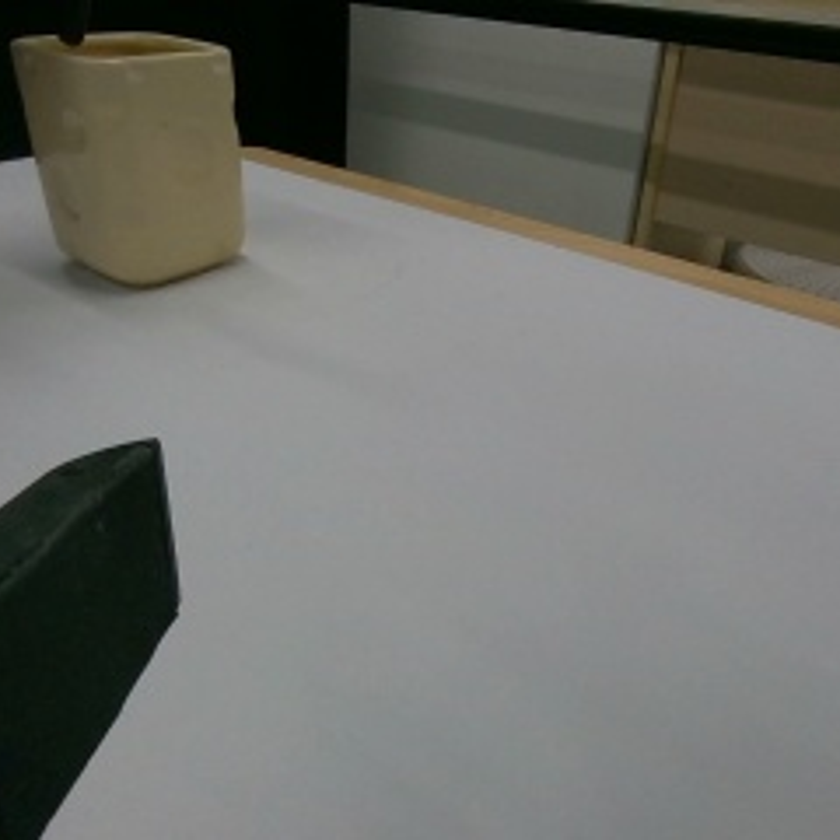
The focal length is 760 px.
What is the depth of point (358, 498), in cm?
25.7
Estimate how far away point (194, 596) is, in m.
0.215
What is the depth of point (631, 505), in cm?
26.1
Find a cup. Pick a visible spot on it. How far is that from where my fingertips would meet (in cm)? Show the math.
Where the fingertips would meet: at (520, 463), depth ≈ 11.2 cm
Cup: at (131, 96), depth ≈ 34.0 cm
Ahead = object depth − fingertip depth = 34.0 − 11.2 = 22.8 cm
Right of the fingertips ≈ -15.7 cm
Down from the fingertips ≈ -15.2 cm
Straight-line distance = √(ahead² + right² + down²) = √(22.8² + (-15.7)² + (-15.2)²) = 31.6 cm
